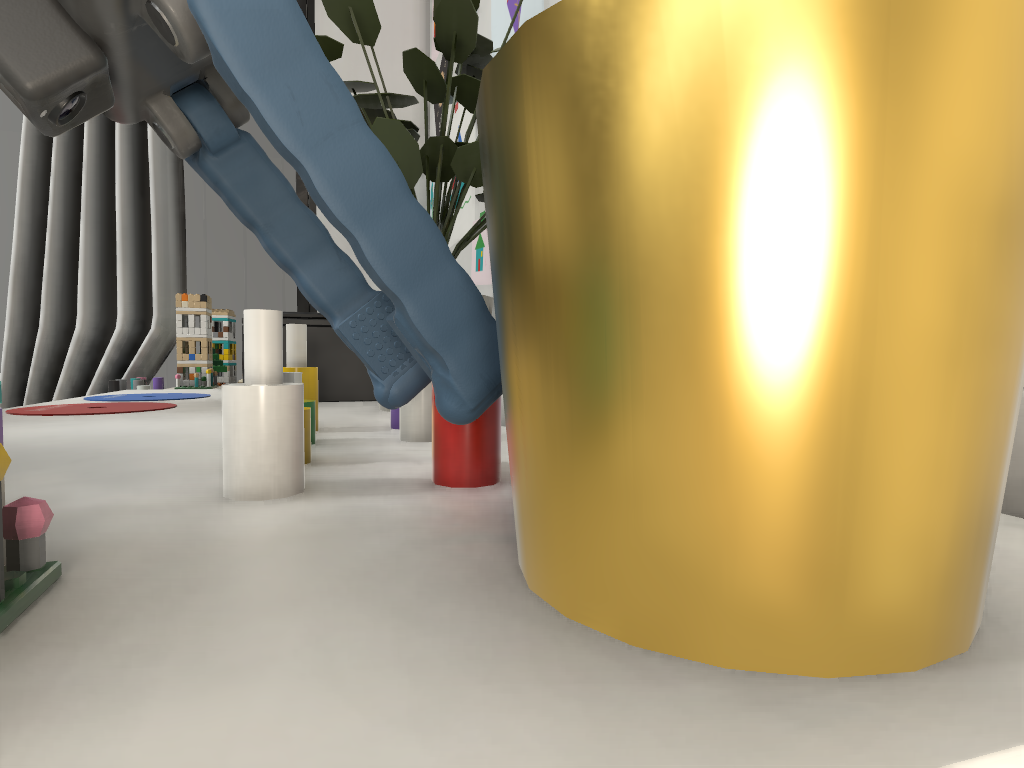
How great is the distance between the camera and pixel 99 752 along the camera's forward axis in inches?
2.64

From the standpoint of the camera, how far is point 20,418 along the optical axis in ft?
1.383

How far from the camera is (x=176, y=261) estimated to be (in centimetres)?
115.4

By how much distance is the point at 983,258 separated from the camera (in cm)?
7.8

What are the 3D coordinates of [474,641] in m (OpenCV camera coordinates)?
(-0.006, 0.042, 0.094)

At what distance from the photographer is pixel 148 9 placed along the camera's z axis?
129mm

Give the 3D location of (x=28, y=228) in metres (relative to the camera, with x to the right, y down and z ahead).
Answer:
(-0.865, -0.278, 1.033)

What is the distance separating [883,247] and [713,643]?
0.199 feet

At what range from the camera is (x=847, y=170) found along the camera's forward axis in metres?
0.074

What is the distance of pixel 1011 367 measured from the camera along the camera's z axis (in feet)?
0.280

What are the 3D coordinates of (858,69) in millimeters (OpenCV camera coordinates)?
(43, -39, 72)

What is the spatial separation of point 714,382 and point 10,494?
22.6 cm

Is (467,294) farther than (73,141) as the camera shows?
No

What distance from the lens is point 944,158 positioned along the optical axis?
2.93 inches

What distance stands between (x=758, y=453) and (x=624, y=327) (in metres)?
0.026

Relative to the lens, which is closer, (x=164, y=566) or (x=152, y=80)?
(x=164, y=566)

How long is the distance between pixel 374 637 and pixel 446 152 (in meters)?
0.437

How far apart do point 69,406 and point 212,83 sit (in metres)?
0.444

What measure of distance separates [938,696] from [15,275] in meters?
1.342

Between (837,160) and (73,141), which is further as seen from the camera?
(73,141)

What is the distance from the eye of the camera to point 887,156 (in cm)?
7.3

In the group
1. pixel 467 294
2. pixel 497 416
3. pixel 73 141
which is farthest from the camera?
pixel 73 141

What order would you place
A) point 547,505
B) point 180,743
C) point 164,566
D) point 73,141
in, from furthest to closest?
1. point 73,141
2. point 164,566
3. point 547,505
4. point 180,743
